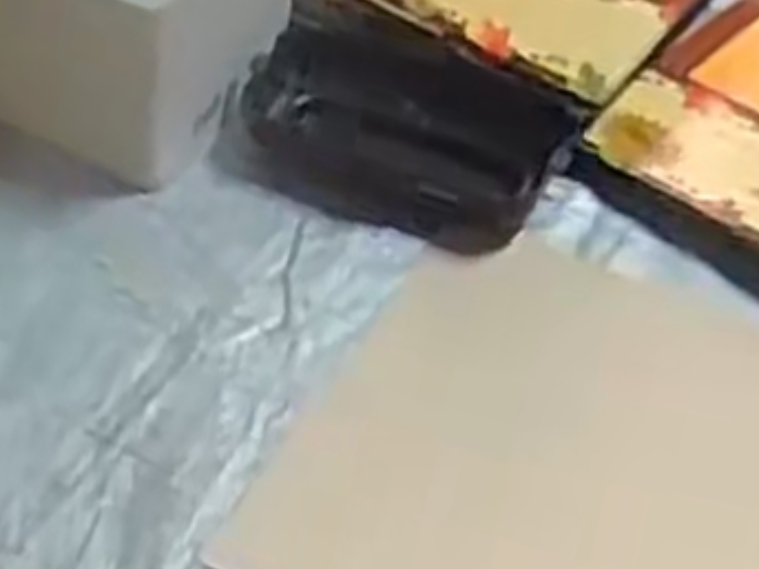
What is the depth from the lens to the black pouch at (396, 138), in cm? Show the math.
Opposite edges: (242, 85), (545, 185)
Actual size across the line of sight ≈ 10.9 cm
Size in the image = sqrt((545 - 242)^2 + (185 - 85)^2) = 319 px
Focal length ≈ 1530 px
Depth = focal length * actual size / size in the image = 1530 * 10.9 / 319 = 52.3 cm
